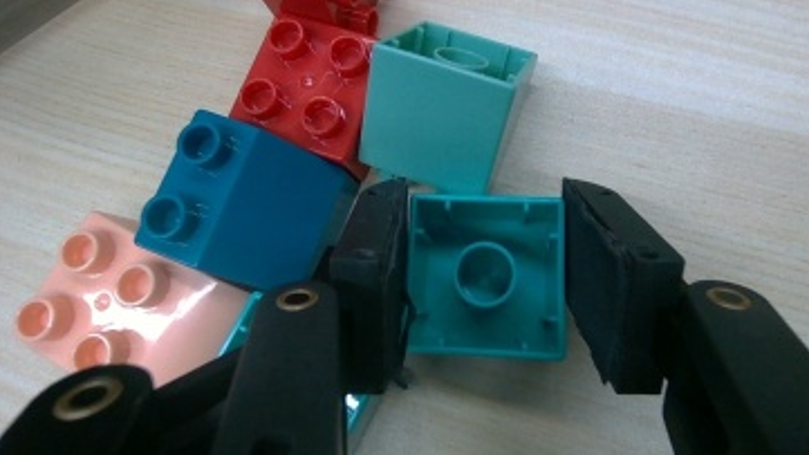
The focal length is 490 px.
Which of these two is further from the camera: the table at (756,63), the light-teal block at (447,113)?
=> The table is the farther one.
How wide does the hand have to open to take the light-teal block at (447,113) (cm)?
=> About 3.1 cm.
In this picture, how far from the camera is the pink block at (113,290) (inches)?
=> It's 4.1 in away.
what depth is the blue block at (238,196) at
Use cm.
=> That's 10.1 cm.
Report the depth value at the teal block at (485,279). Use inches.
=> Its depth is about 3.6 in.
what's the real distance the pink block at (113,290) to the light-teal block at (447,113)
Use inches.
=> The distance is about 3.2 in.
